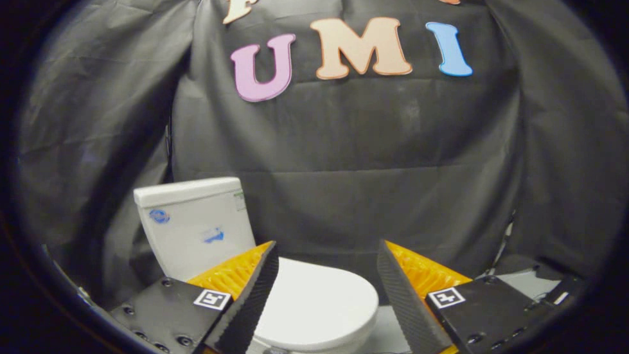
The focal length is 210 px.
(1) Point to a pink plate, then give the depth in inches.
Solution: The camera can't see the pink plate from here.
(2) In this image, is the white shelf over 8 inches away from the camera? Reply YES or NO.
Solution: I don't see any white shelf in this image.
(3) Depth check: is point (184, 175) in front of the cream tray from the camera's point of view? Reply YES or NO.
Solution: I can't find the cream tray in this picture.
